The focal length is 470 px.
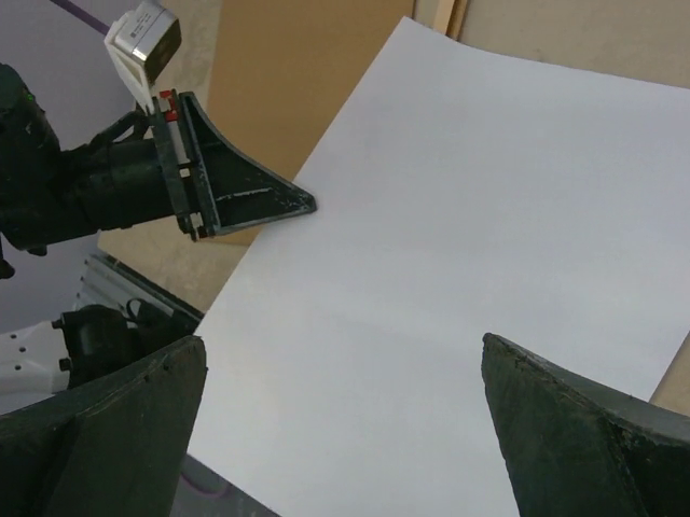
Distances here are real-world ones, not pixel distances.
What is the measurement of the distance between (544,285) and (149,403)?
12.24 inches

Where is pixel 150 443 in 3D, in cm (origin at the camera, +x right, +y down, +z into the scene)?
(-4.4, 4.2, 10.6)

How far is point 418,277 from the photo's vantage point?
0.379 m

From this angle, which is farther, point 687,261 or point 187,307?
point 187,307

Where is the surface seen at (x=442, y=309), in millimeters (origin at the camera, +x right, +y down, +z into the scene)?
(77, 41, 369)

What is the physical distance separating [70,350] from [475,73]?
1.570ft

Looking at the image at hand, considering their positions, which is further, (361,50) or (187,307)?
(187,307)

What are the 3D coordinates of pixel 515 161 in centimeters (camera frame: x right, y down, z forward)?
(13.5, -7.7, 36.9)

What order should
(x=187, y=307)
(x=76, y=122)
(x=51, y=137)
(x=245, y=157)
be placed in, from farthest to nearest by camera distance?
(x=76, y=122) > (x=187, y=307) > (x=245, y=157) > (x=51, y=137)

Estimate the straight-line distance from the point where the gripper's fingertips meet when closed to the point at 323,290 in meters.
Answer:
0.241

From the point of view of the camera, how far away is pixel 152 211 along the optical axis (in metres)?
0.324

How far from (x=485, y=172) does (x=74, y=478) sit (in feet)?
1.168

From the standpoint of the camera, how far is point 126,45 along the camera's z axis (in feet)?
0.999

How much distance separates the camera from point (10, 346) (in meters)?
0.457

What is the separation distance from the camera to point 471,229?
37.3 centimetres

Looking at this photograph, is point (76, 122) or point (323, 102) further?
point (76, 122)

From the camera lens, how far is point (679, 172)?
30.7 cm

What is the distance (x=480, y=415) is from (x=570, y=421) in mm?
276

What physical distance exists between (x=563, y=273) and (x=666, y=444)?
1.004ft

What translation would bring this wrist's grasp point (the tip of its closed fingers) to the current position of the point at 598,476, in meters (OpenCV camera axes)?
(0.044, 0.009, -0.070)

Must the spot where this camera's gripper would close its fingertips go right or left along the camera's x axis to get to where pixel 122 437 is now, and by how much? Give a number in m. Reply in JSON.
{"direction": "left", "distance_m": 0.043}

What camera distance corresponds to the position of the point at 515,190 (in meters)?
0.366

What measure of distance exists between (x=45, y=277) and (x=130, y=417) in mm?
782

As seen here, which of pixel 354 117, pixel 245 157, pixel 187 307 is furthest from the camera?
pixel 187 307

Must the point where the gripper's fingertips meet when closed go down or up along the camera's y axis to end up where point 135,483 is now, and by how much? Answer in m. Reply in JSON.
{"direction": "down", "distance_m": 0.019}

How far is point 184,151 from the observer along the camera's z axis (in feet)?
1.028

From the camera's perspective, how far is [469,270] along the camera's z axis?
0.368 metres
